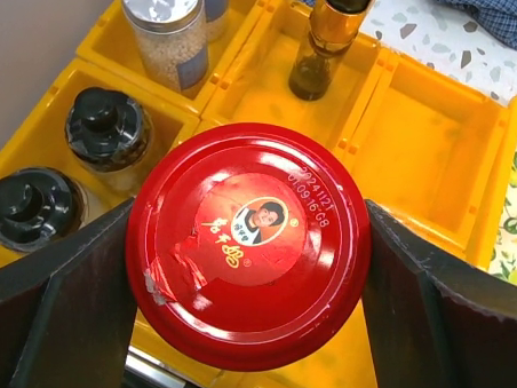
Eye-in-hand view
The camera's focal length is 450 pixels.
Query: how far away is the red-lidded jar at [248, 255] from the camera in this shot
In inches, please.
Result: Roughly 4.4 in.
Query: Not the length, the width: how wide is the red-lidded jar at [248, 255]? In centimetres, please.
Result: Probably around 6.3 cm.
